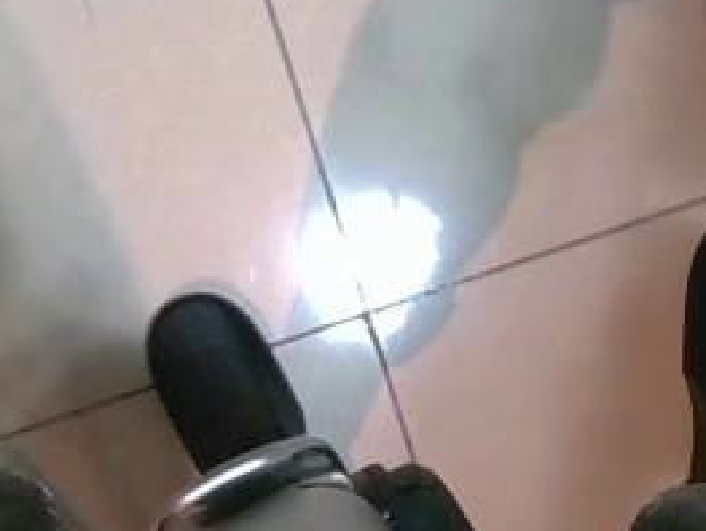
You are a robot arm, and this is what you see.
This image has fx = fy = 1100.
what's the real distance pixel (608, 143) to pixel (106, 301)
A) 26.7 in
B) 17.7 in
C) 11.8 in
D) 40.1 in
C
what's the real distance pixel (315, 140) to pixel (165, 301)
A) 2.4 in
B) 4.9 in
B
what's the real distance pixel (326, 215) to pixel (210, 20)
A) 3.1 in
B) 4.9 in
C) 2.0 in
B
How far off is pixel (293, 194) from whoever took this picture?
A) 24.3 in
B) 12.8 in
A
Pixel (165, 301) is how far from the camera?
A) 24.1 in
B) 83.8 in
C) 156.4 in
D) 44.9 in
A
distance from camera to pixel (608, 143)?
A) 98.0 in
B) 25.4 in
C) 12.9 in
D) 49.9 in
B
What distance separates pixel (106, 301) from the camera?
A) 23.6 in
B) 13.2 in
A
